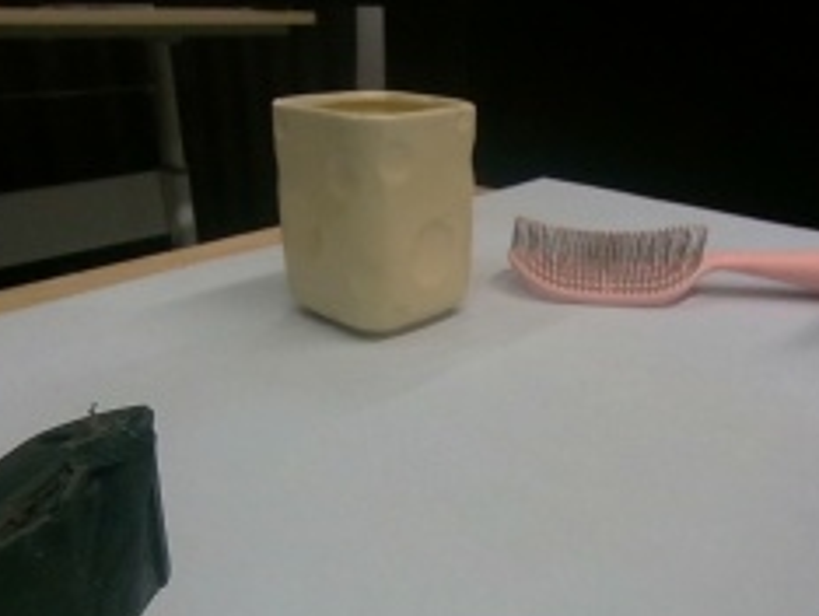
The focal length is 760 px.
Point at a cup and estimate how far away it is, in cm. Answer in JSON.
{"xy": [376, 148], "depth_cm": 34.6}
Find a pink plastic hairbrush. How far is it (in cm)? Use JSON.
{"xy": [593, 267], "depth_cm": 46.2}
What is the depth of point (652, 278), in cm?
45.5
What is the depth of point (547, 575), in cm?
23.9
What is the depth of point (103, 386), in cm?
33.9
